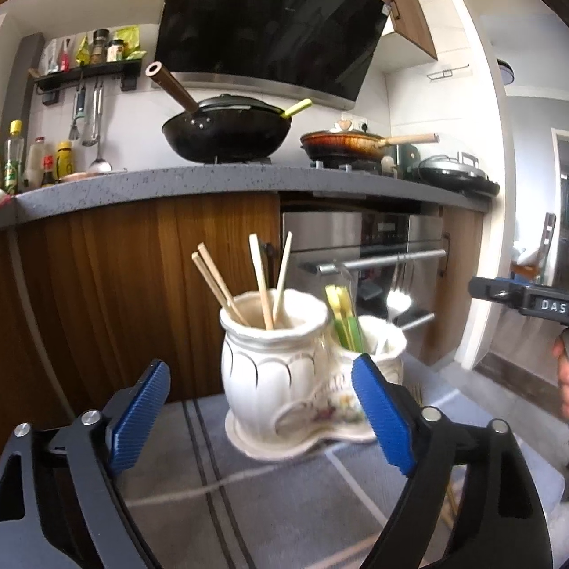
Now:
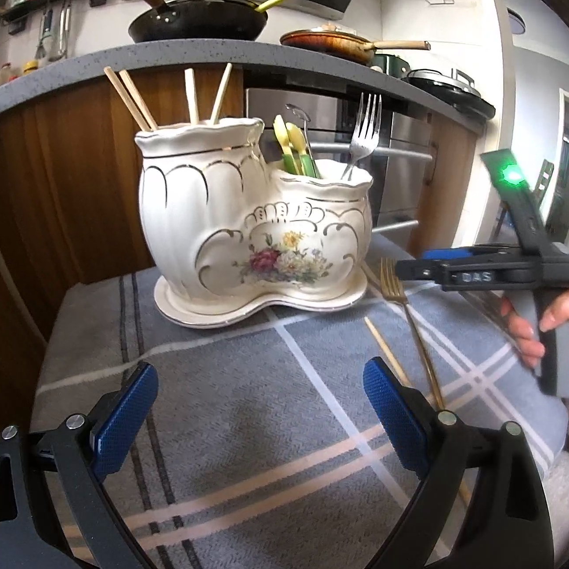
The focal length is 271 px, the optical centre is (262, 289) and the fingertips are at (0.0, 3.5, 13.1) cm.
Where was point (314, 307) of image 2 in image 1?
[357, 438]
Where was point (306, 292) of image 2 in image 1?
[351, 427]
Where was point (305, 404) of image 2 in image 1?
[352, 510]
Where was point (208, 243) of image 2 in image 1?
[287, 412]
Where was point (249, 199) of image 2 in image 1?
[318, 377]
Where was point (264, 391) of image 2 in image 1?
[322, 503]
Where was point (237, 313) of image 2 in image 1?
[299, 449]
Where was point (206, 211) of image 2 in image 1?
[288, 392]
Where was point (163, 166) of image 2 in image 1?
[254, 357]
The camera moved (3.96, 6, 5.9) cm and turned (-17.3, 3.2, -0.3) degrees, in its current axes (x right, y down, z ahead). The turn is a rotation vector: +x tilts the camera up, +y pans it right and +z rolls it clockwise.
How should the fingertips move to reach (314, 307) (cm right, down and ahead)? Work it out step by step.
Match in image 1: (357, 438)
Lens distortion: too large to triangulate
Depth by eye ≈ 20.7 cm
Right of the camera = (x - centre x) · depth / focal length = (314 - 262) · 20.7 / 271 = 4.0 cm
Down from the camera = (y - centre y) · depth / focal length = (307 - 289) · 20.7 / 271 = 1.4 cm
From the fingertips = (right, down, depth) - fingertips = (4.0, 1.4, 20.7) - (0.0, 3.5, 13.1) = (4.0, -2.1, 7.6) cm
Between the fingers? no
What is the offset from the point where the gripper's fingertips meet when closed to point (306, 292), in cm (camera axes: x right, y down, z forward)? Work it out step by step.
Match in image 1: (351, 427)
Lens distortion: too large to triangulate
Depth by eye ≈ 20.8 cm
Right of the camera = (x - centre x) · depth / focal length = (306 - 262) · 20.8 / 271 = 3.4 cm
Down from the camera = (y - centre y) · depth / focal length = (292 - 289) · 20.8 / 271 = 0.2 cm
From the fingertips = (right, down, depth) - fingertips = (3.4, 0.2, 20.8) - (0.0, 3.5, 13.1) = (3.4, -3.3, 7.7) cm
Between the fingers? no
